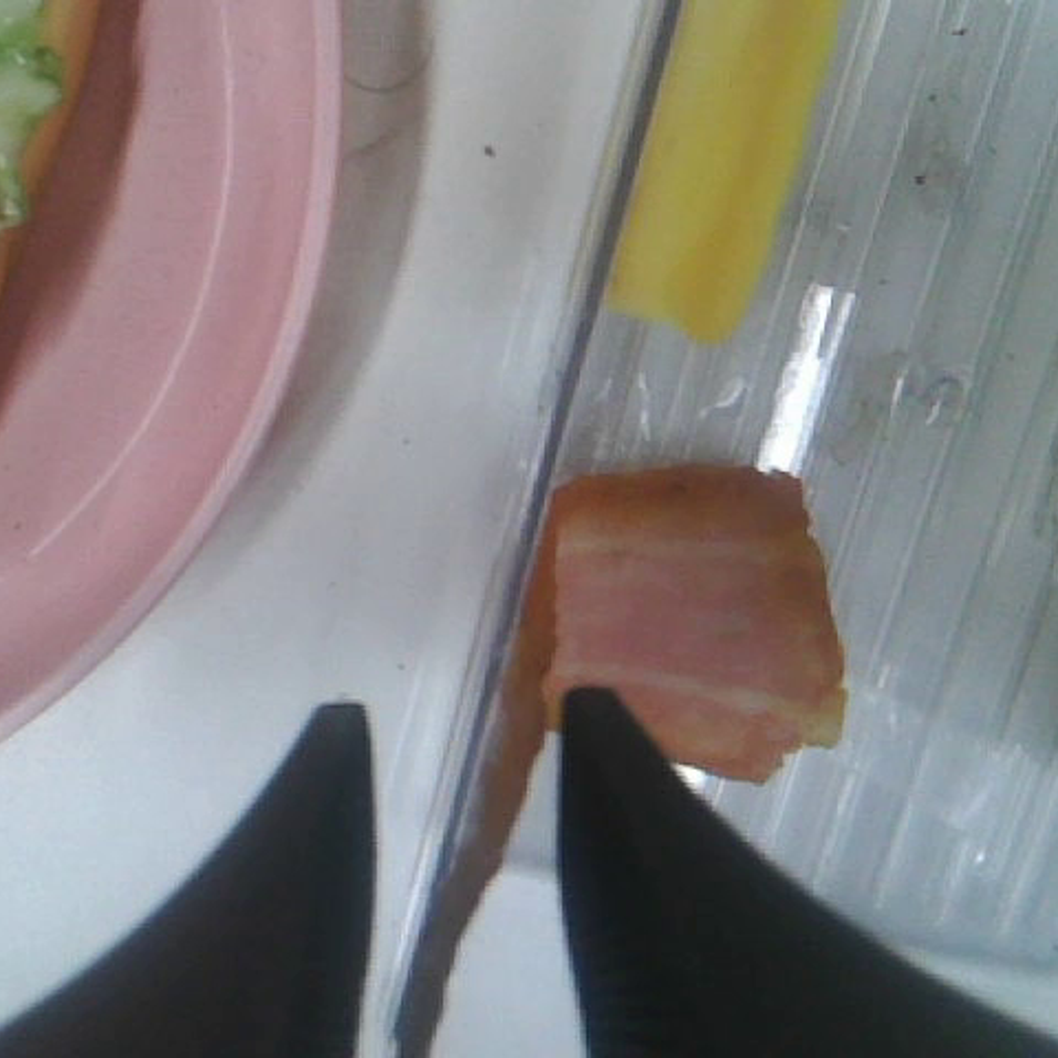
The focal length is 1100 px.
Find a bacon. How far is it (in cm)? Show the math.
Pixel: (677, 596)
Endpoints: (525, 622), (834, 622)
Apparent size = 834 - 525 = 309 px
Actual size ≈ 5.0 cm
Depth = focal length * actual size / apparent size = 1100 * 5.0 / 309 = 17.8 cm
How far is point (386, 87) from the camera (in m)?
0.166
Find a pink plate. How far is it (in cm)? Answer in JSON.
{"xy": [148, 329], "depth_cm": 16.3}
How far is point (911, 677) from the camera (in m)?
0.186
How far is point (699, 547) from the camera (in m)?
0.170
